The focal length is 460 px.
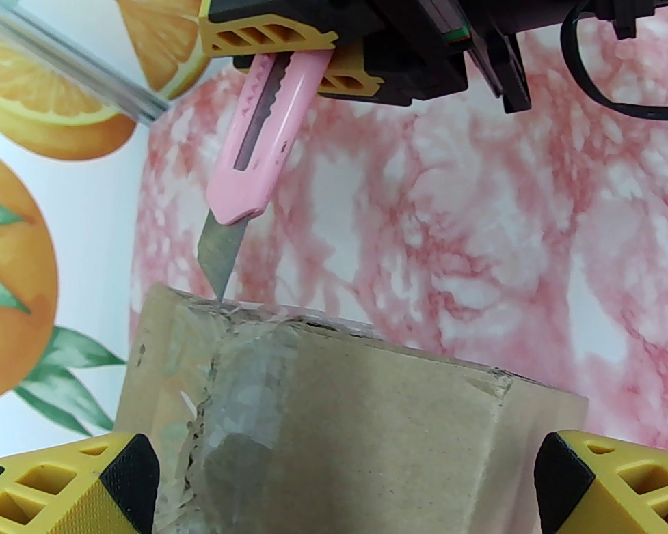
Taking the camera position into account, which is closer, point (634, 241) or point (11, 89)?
point (634, 241)

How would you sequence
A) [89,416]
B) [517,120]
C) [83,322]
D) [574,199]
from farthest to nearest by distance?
[83,322] → [89,416] → [517,120] → [574,199]

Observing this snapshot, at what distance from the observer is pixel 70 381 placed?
397mm

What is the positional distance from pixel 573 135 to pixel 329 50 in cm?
19.2

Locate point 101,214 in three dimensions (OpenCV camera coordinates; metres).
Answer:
(-0.278, -0.059, 0.497)

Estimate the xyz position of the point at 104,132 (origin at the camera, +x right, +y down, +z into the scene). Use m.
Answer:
(-0.303, -0.172, 0.530)

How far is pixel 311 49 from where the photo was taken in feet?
0.41

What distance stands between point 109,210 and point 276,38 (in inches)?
18.41

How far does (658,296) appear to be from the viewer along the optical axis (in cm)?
19.6

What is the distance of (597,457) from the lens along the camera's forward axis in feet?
0.24

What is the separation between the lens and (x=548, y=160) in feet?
0.83

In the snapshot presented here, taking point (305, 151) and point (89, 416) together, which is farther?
point (89, 416)

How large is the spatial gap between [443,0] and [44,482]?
0.449 feet

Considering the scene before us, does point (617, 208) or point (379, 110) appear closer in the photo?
point (617, 208)

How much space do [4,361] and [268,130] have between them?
1.259ft

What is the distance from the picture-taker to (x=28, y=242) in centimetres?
40.1

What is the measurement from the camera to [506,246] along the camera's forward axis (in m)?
0.26

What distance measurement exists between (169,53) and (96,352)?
0.39 metres

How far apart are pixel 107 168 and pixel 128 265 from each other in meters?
0.13

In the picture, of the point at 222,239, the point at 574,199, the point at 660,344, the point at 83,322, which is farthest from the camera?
the point at 83,322

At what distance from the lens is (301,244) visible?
0.35 m

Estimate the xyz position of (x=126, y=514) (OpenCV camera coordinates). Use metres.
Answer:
(-0.043, 0.052, 0.078)

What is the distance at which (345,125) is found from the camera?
359mm
